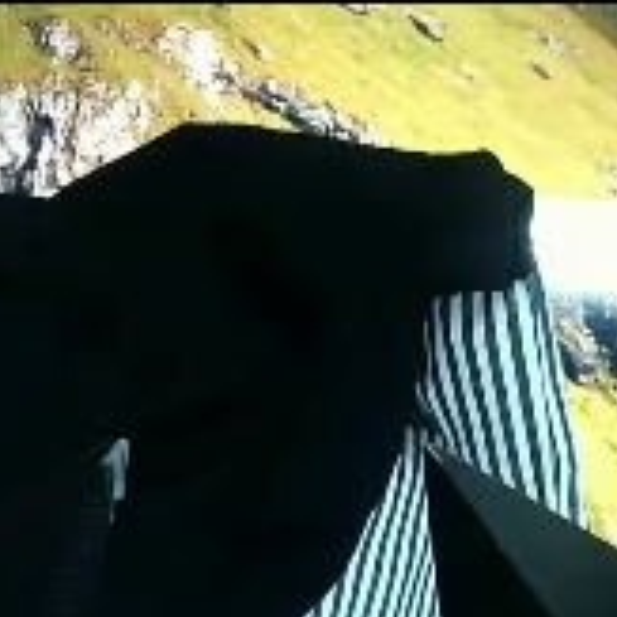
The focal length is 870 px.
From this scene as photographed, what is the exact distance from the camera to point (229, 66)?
1.696ft

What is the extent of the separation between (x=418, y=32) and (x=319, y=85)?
2.54 inches

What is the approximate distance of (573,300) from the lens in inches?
18.02

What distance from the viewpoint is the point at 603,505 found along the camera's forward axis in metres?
0.426

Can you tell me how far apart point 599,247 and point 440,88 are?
0.412 ft

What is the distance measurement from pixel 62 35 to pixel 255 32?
118 millimetres

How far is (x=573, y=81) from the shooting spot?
0.497 metres

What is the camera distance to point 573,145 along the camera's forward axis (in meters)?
0.485

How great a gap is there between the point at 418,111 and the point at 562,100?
0.256 ft

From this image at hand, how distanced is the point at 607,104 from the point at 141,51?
26.8 centimetres

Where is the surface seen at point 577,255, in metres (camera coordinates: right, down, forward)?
(0.140, -0.027, 0.465)

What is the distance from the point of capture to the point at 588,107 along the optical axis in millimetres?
492

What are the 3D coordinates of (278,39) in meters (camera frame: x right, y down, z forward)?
(-0.018, -0.157, 0.520)

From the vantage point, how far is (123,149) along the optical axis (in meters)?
0.501

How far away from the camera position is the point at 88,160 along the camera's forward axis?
50.1 centimetres

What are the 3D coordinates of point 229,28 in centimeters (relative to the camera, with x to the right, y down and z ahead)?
(-4.7, -16.6, 52.5)

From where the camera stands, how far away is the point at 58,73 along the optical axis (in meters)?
0.524

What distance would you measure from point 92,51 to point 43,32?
0.035m
